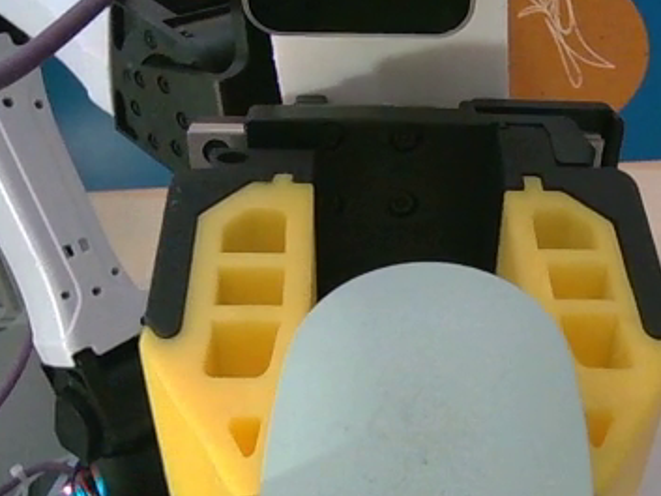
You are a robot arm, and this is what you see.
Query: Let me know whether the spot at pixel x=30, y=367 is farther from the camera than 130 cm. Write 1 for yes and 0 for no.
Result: 0
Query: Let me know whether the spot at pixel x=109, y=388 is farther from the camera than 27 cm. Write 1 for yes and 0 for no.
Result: 1
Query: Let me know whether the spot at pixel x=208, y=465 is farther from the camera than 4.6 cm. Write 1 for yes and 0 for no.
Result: 1
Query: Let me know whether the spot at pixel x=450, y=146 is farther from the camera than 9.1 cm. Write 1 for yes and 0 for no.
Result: 1
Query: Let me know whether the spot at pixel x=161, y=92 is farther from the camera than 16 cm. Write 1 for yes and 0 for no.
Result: 1
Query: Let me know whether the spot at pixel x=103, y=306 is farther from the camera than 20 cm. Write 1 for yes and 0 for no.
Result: 1
